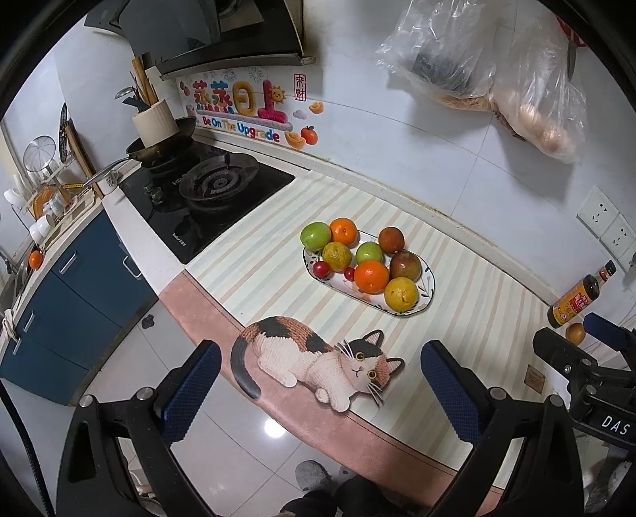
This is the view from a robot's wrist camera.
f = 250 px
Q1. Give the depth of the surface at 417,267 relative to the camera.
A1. It's about 43.7 cm away.

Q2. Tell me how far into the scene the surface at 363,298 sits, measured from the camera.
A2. 44.7 cm from the camera.

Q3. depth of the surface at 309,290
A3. Roughly 47.5 cm.

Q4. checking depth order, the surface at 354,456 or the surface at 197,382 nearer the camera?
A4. The surface at 197,382 is in front.

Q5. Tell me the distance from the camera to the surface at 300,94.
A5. About 52.9 cm from the camera.

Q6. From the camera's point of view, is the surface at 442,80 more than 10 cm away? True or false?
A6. True.

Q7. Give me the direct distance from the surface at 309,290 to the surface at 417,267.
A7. About 21.2 cm, straight-line.

